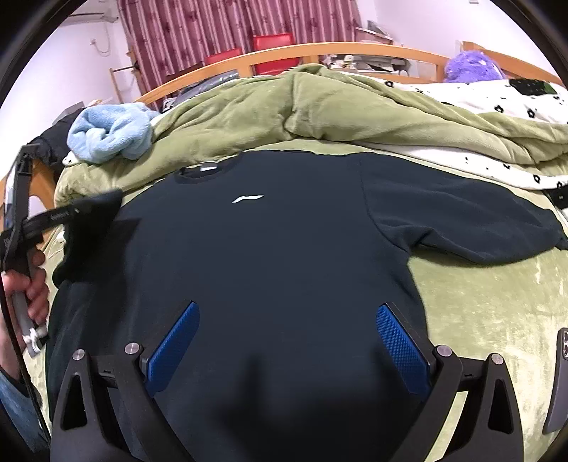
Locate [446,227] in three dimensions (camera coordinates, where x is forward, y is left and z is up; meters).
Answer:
(0.223, -0.199, 0.018)

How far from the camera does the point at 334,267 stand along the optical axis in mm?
223

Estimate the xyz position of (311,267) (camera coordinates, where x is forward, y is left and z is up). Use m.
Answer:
(0.228, -0.025, -0.027)

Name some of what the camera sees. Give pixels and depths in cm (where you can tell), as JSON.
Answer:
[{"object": "light blue garment", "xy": [109, 134]}, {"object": "bunched green quilt", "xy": [319, 107], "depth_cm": 40.2}, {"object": "sleeve", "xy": [96, 220]}, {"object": "phone", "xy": [559, 376]}]

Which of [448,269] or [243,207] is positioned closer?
[448,269]

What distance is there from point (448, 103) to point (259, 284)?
577 mm

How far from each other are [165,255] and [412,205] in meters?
0.35

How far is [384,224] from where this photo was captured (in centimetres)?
24.4

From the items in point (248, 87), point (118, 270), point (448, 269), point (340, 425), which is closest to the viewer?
point (340, 425)

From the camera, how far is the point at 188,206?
35.6 cm

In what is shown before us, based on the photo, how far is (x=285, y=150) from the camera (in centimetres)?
43.2

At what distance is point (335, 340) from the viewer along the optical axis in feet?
0.56

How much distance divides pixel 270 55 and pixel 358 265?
0.89 metres

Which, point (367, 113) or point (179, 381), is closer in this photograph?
point (179, 381)

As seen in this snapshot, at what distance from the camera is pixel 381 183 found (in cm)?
30.2

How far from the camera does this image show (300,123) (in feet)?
1.48

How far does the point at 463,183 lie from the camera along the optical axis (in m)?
0.27

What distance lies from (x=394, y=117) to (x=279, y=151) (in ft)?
0.81
